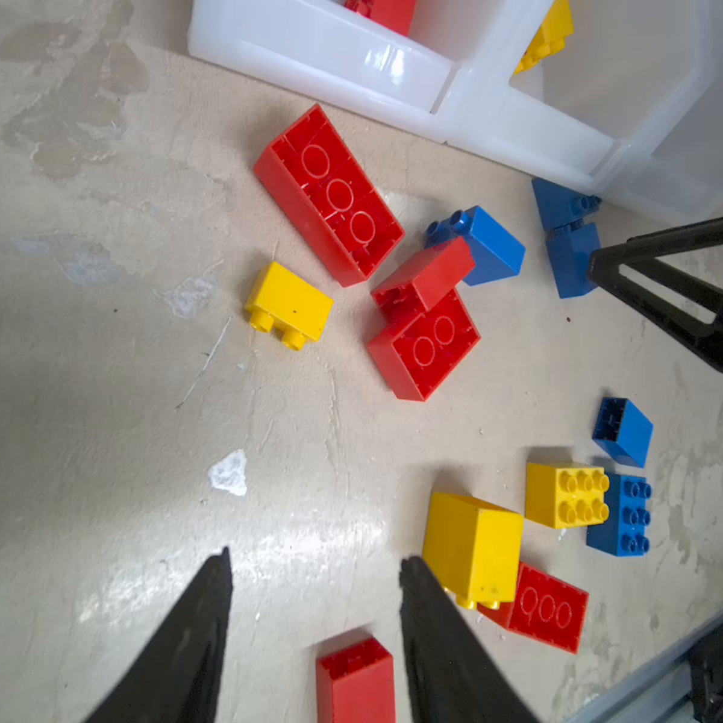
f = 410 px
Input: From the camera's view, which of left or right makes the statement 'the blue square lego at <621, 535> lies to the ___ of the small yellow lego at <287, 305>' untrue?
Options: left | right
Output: left
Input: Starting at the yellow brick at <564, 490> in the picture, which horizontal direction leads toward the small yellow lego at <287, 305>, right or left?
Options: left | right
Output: left
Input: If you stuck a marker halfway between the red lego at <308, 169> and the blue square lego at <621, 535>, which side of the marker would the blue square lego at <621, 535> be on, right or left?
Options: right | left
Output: right
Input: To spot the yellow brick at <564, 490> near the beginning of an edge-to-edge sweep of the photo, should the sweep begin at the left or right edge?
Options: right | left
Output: right
